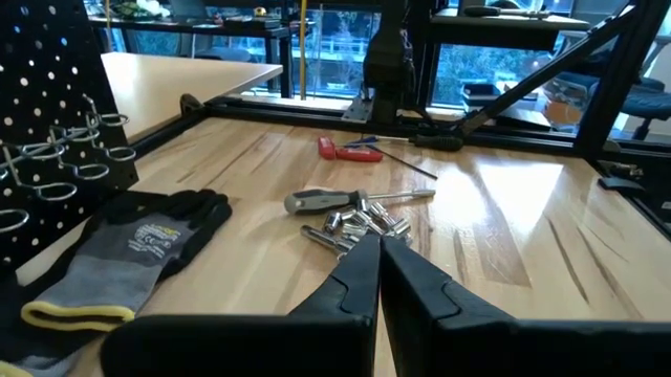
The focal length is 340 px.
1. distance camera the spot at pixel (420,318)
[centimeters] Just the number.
6.2
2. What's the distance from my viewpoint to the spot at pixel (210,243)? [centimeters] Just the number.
36.0
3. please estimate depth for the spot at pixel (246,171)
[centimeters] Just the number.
50.8
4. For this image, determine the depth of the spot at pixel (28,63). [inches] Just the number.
11.0
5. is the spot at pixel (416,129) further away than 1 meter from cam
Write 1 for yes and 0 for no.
0
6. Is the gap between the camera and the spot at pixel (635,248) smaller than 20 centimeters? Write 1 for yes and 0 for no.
0
